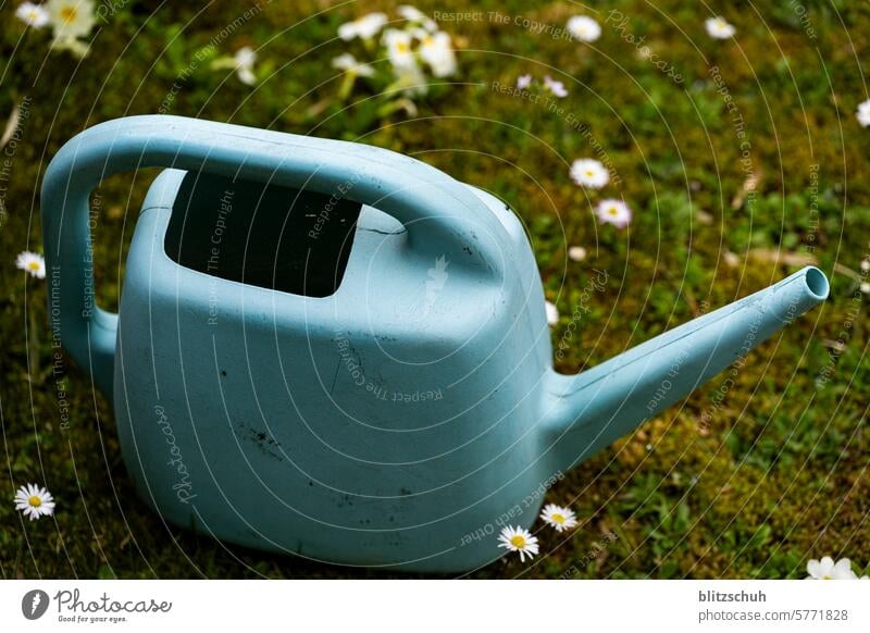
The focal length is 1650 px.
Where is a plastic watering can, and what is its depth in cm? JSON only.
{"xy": [346, 345], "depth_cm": 85.2}
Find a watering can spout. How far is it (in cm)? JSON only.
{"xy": [665, 369], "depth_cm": 89.6}
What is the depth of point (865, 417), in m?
1.10
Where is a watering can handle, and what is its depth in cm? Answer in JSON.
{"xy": [247, 161], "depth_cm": 82.9}
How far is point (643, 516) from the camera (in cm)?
104.3
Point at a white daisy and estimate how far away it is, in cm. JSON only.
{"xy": [830, 569], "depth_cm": 98.8}
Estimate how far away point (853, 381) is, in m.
1.11
